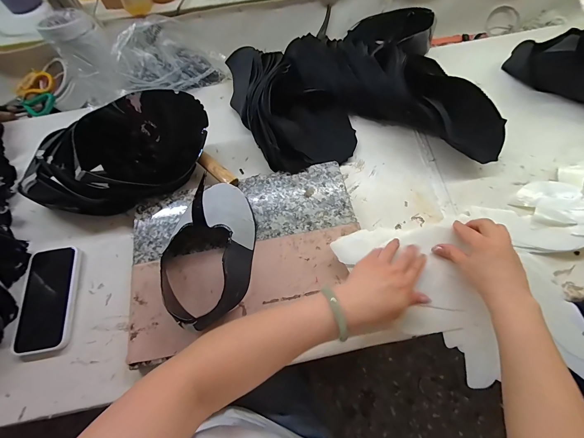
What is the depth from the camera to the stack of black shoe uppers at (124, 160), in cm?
47.9
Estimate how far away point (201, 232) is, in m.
0.38
